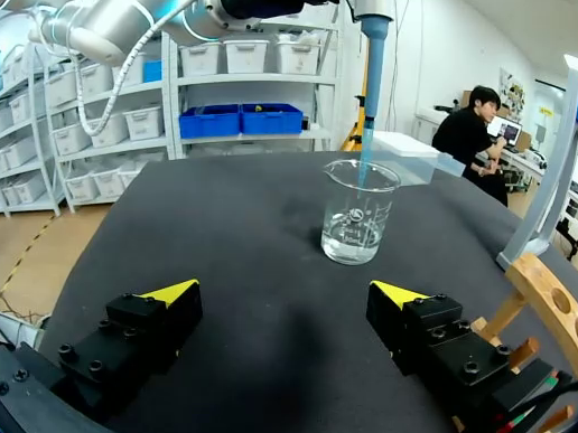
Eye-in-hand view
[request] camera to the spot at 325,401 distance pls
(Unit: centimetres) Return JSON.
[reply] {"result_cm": 11.0}
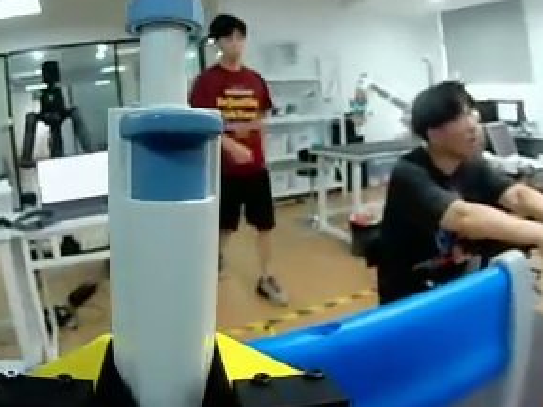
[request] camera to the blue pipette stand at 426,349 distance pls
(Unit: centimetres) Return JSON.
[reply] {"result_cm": 18.6}
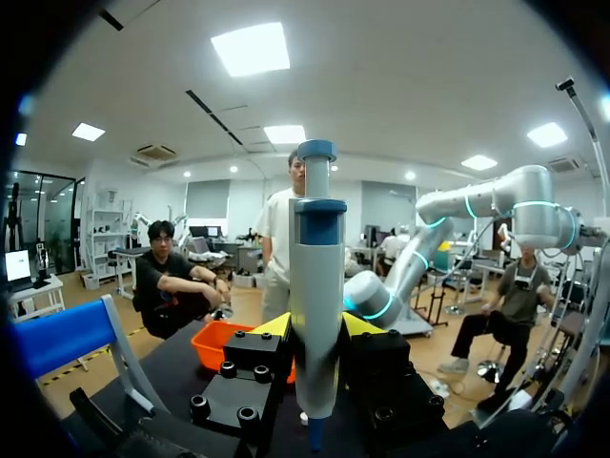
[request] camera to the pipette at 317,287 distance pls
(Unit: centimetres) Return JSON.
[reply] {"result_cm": 8.5}
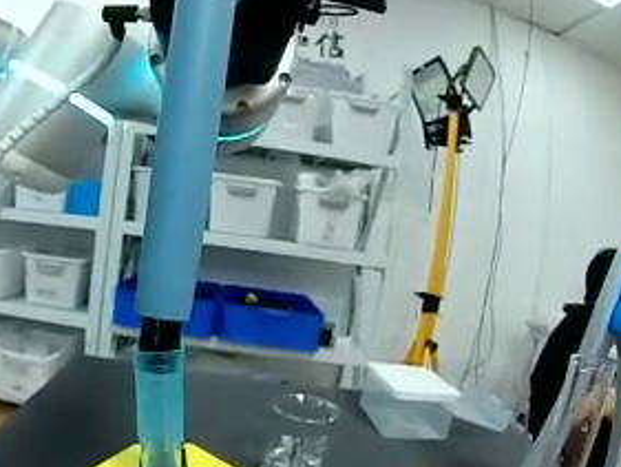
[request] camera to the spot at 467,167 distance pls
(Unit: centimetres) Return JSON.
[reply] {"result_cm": 258.2}
